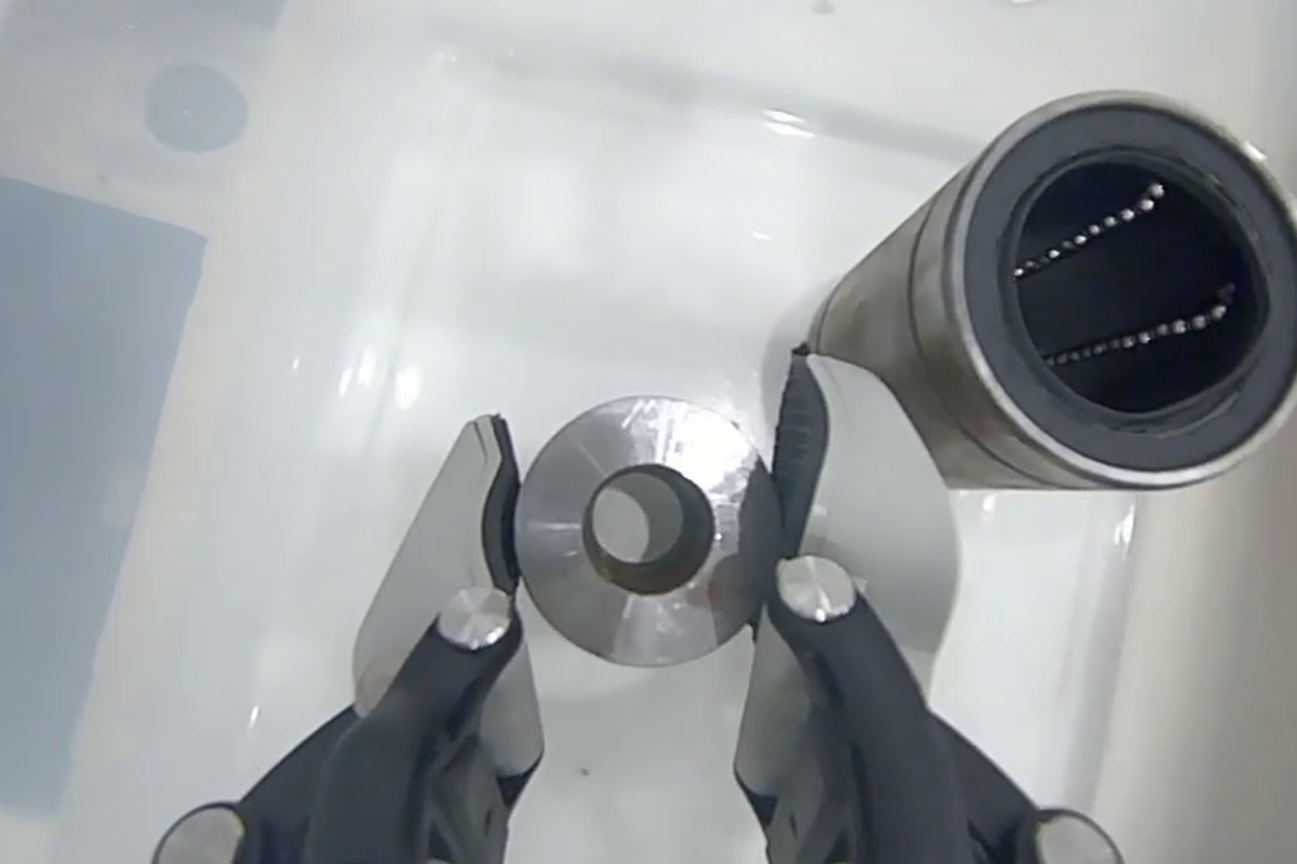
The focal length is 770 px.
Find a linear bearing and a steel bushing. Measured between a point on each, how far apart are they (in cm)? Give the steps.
Linear bearing: at (904, 358), depth ≈ 10.7 cm
Steel bushing: at (571, 567), depth ≈ 10.6 cm
Gap in the image plane ≈ 5.5 cm
Depth gap = 10.7 − 10.6 = 0.1 cm
Total distance = √(gap in the image plane² + depth gap²) = √(5.5² + 0.1²) = 5.5 cm
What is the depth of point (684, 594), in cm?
10.6
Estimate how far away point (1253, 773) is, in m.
0.123
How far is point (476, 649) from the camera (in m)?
0.084
